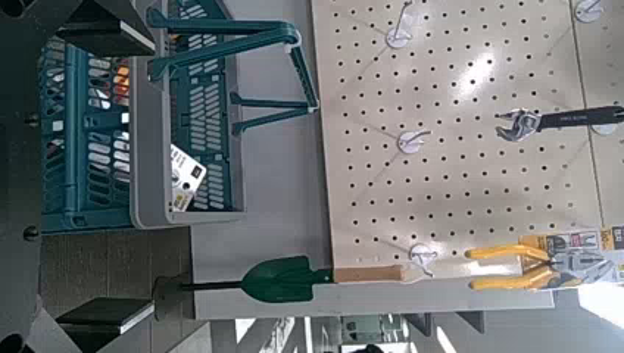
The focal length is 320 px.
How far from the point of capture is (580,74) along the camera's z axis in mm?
479

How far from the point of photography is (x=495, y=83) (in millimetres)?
492

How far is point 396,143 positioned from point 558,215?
0.260m

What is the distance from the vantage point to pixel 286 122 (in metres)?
0.567

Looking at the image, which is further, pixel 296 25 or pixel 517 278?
pixel 296 25

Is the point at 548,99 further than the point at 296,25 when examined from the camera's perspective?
No

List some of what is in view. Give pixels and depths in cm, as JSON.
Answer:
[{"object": "trowel", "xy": [287, 280], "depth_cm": 41.3}, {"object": "pegboard", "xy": [456, 133], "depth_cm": 49.4}, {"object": "yellow pliers", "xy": [526, 278], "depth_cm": 38.7}]

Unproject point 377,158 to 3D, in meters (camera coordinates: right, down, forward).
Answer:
(0.102, -0.033, 0.506)

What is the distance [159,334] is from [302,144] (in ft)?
1.214

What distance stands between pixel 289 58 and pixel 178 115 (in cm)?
22.7

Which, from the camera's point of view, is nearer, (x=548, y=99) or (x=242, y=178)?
(x=242, y=178)

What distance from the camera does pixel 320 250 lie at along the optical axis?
0.542 m

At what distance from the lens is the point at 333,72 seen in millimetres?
527

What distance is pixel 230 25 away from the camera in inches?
10.47

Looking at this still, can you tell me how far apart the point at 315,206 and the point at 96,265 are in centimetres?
31.8

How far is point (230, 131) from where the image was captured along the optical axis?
447mm

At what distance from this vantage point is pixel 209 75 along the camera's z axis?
46.3cm

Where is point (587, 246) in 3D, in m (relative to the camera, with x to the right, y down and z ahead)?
(0.340, 0.084, 0.391)
